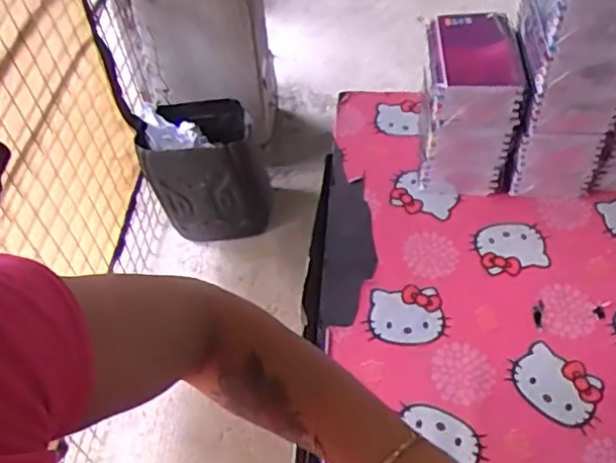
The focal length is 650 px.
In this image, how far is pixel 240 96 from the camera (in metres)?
1.906

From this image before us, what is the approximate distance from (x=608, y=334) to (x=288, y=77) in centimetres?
219.0

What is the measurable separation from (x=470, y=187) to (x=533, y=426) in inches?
12.21

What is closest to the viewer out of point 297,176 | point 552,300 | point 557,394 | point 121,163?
point 557,394

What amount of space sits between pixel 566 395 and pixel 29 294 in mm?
532

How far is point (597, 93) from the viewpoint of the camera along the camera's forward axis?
2.205ft

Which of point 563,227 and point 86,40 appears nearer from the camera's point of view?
point 563,227

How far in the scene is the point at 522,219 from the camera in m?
0.790

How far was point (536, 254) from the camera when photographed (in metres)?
0.760

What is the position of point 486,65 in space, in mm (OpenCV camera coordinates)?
(198, -184, 722)

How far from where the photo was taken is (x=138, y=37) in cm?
179.5

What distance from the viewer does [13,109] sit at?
1.204 meters

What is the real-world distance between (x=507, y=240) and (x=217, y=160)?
1074 millimetres

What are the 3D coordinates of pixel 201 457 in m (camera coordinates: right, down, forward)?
(-0.259, 0.548, 1.580)

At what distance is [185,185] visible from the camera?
5.729ft

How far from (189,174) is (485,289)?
1.140 meters

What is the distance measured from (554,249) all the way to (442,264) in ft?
0.445

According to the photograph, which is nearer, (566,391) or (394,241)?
(566,391)

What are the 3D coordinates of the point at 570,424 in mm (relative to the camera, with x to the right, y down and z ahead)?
(253, 186, 629)

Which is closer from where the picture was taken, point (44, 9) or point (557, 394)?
point (557, 394)

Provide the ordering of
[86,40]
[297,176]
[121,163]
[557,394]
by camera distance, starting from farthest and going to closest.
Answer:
[297,176] > [121,163] > [86,40] > [557,394]

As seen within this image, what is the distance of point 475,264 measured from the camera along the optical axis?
2.475 ft

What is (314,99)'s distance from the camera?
2348 millimetres
